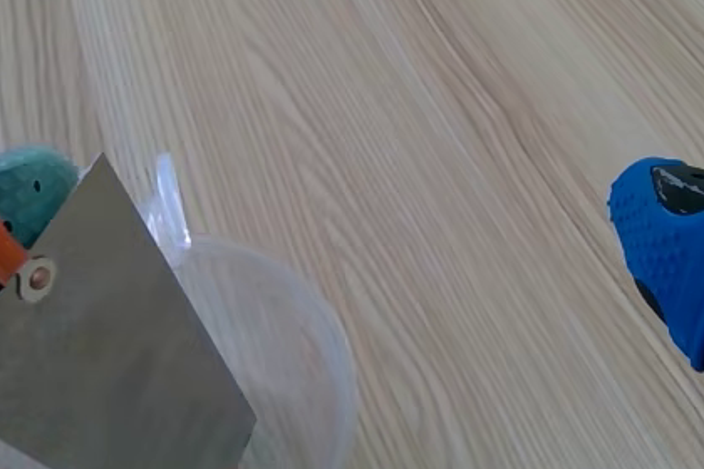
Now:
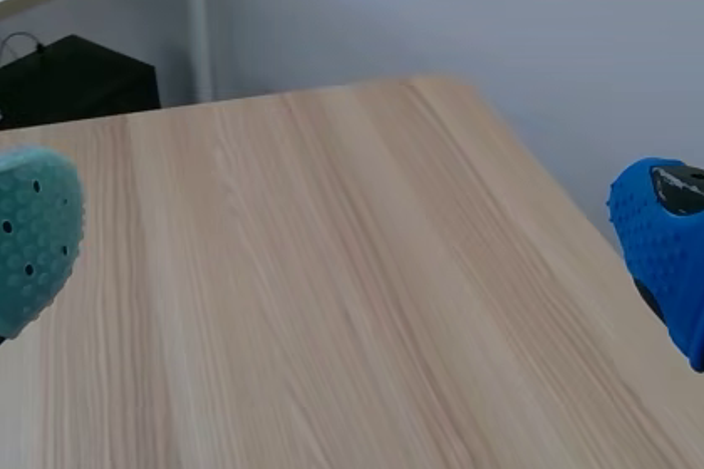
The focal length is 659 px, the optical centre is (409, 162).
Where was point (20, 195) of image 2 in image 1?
on the gripper
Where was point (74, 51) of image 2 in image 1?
out of view
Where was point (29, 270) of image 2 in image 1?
on the gripper
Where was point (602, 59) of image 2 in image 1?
out of view
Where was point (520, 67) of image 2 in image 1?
out of view
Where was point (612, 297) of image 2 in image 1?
out of view
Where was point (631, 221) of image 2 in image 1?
on the gripper
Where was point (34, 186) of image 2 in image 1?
on the gripper
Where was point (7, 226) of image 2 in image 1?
on the gripper
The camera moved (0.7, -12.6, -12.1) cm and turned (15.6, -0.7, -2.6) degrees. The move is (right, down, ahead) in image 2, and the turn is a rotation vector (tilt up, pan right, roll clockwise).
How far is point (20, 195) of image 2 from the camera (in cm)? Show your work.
Same point in image 1: it moves with the camera, so can't triangulate
Estimated depth ≈ 9.4 cm
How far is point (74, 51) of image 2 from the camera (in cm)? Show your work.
Same point in image 1: out of view, so can't triangulate
Estimated depth ≈ 112.7 cm
